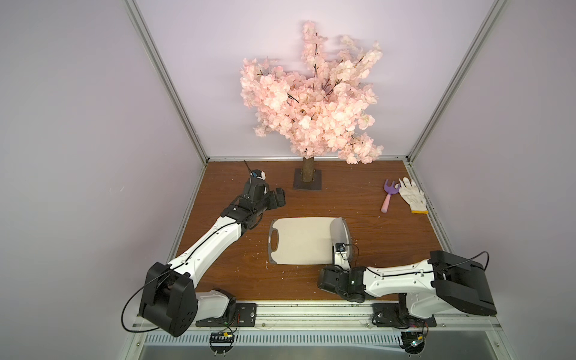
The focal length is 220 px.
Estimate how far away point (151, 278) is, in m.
0.42
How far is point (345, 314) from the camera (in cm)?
76.4
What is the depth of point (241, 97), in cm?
76.0
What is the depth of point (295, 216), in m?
1.01
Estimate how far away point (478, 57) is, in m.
0.81
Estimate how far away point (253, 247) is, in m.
0.91
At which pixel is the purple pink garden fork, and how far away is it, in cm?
(391, 189), 107.5 cm
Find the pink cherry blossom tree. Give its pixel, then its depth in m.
(322, 108), 0.659 m
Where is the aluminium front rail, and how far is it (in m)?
(268, 315), 0.763 m
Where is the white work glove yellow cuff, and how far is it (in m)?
(416, 199), 1.054 m
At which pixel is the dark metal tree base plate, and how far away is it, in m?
(298, 183), 1.125 m
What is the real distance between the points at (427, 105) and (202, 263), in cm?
114.8
